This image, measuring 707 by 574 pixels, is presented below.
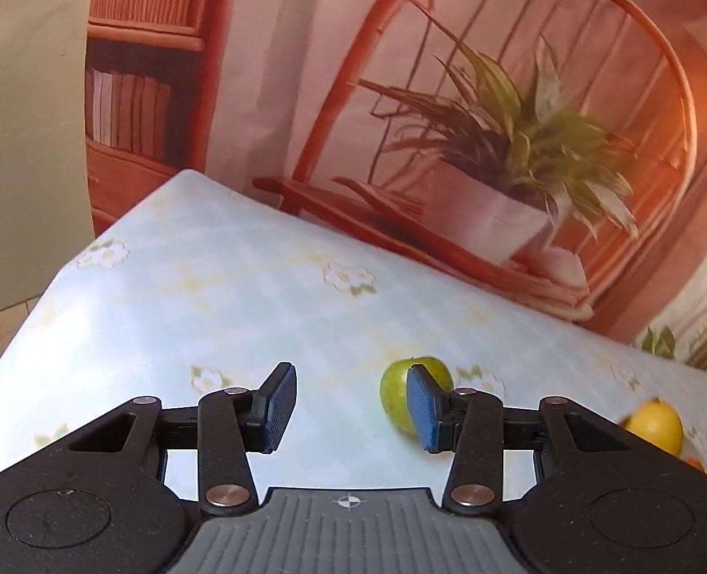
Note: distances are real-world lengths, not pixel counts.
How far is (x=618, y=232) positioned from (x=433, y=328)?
10.82 inches

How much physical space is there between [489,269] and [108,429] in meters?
0.449

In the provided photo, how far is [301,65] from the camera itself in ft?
1.218

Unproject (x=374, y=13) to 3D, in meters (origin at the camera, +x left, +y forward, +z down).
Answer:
(-0.020, 0.325, -0.251)

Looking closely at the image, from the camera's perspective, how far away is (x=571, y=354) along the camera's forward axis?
36.1cm

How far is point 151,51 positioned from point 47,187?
0.449 meters

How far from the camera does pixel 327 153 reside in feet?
1.430

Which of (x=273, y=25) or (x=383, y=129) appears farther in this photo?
(x=383, y=129)

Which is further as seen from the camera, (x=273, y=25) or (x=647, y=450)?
(x=273, y=25)

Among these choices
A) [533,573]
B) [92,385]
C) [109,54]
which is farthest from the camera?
[109,54]

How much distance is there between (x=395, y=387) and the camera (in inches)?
9.60

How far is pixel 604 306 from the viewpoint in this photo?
489 mm

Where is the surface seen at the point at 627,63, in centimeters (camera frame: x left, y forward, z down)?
(-26.4, 29.4, -21.2)

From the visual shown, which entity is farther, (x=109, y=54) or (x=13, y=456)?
(x=109, y=54)

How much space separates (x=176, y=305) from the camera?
265 mm

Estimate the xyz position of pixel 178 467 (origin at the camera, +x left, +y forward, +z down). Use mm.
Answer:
(91, 190, 95)

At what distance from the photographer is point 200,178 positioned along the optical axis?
15.10 inches

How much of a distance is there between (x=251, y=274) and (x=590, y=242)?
374 millimetres

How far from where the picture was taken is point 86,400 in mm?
195

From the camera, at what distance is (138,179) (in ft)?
1.563

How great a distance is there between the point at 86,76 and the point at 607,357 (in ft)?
2.281

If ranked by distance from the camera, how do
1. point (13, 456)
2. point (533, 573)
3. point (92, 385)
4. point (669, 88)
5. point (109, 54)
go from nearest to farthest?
point (533, 573) < point (13, 456) < point (92, 385) < point (669, 88) < point (109, 54)

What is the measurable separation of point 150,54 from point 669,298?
73.2cm
